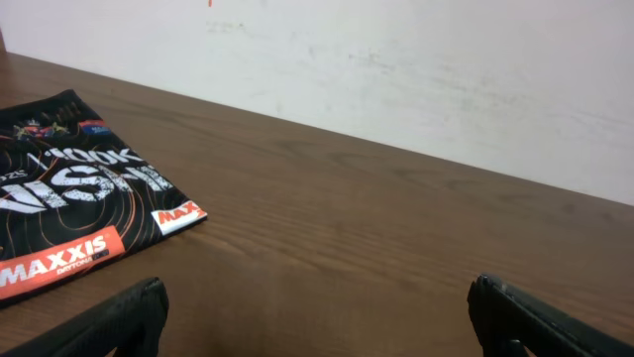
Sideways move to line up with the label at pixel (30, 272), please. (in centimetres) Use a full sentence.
The TCP must translate sideways to align with the label at pixel (30, 272), by 20.8 centimetres to the left.
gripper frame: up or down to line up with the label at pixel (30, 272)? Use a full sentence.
For pointing at the label at pixel (30, 272), the required vertical shift in the gripper frame is down.
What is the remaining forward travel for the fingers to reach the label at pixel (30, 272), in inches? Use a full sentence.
To be level with the label at pixel (30, 272), the gripper must still advance 4.2 inches.
